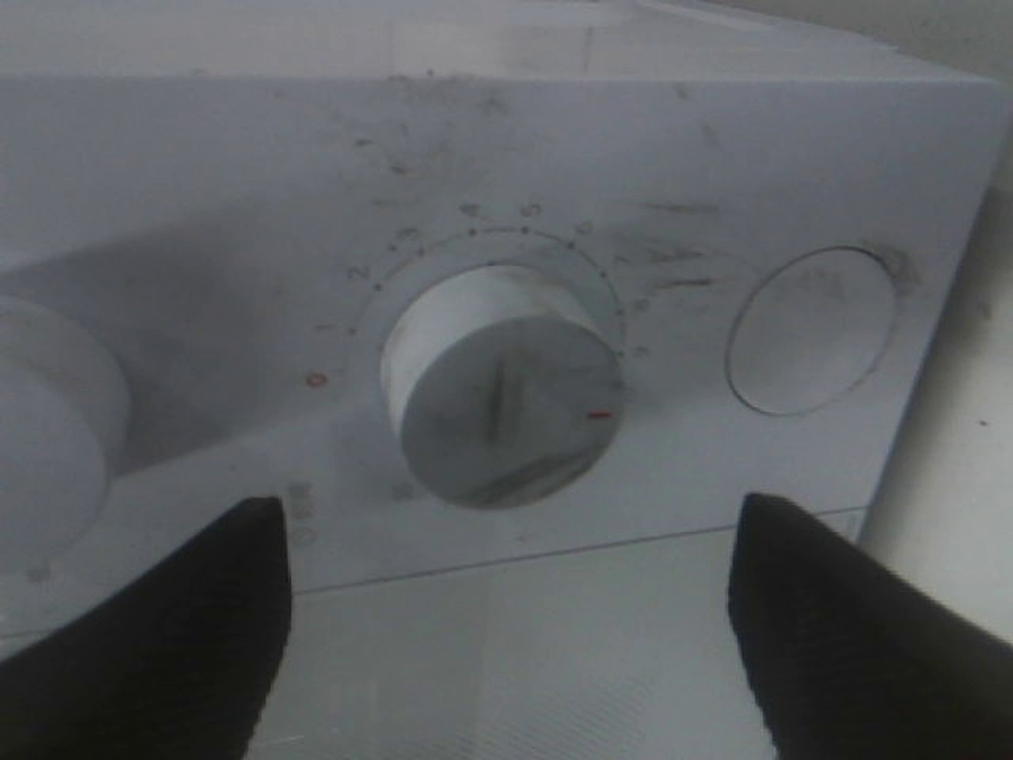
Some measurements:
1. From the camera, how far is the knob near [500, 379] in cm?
11.8
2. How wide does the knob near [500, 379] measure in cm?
3.4
